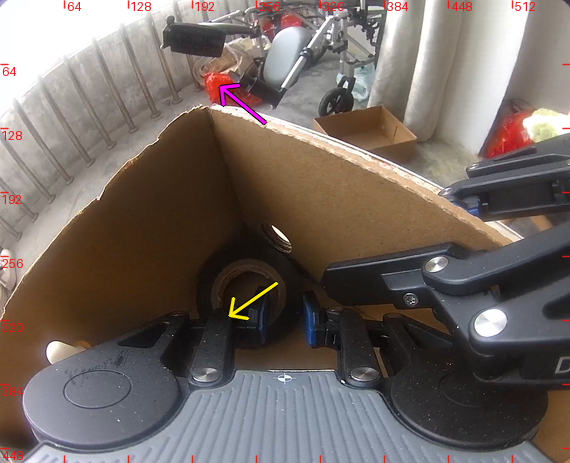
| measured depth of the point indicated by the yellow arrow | 0.098 meters. |
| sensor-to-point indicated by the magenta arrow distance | 0.966 meters. |
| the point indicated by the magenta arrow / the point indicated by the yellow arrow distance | 1.115 meters. |
